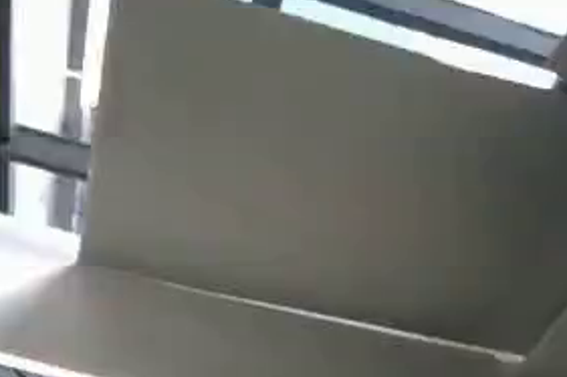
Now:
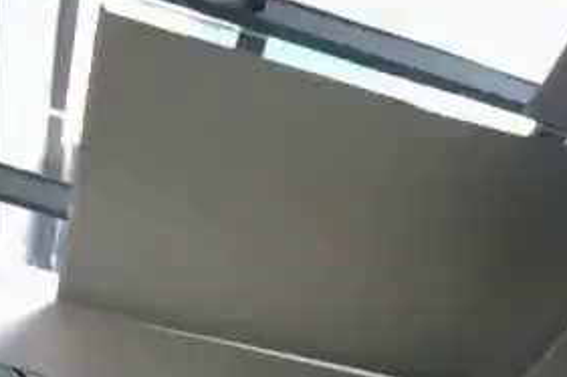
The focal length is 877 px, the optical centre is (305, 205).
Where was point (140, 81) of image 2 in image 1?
[158, 43]
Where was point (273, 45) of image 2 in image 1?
[289, 0]
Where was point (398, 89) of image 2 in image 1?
[413, 42]
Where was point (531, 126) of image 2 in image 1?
[552, 79]
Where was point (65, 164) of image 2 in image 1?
[83, 125]
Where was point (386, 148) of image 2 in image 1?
[405, 104]
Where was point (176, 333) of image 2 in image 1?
[198, 293]
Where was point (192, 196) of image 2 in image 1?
[211, 156]
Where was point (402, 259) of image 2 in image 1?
[422, 215]
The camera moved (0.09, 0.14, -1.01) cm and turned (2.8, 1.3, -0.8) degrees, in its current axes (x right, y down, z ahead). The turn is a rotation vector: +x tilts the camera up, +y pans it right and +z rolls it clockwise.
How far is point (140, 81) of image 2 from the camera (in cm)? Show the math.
Match in image 1: (158, 43)
Lens distortion: small
With the camera's turn undone = (158, 43) rotated by (-2.8, -1.3, 0.8) degrees = (141, 84)
Parallax in y = 84 − 81 = 3 px, too small to triangulate
Depth by eye ≈ 309.7 cm
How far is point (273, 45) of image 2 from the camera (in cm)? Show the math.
Match in image 1: (289, 0)
Lens distortion: small
With the camera's turn undone = (289, 0) rotated by (-2.8, -1.3, 0.8) degrees = (272, 44)
Parallax in x = 272 − 273 = -1 px, too small to triangulate
Depth by eye ≈ 315.0 cm
